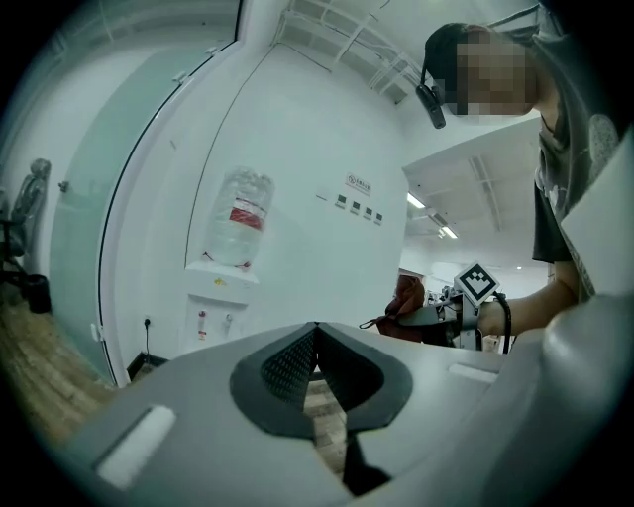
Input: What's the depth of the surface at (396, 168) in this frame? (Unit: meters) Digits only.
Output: 1.340
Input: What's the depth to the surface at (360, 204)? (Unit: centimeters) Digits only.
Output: 113.4
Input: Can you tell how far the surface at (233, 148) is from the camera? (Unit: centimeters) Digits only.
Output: 74.2
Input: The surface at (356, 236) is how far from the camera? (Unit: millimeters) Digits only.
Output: 1126
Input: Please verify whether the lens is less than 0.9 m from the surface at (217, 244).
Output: Yes.
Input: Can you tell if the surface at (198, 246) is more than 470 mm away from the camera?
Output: Yes.
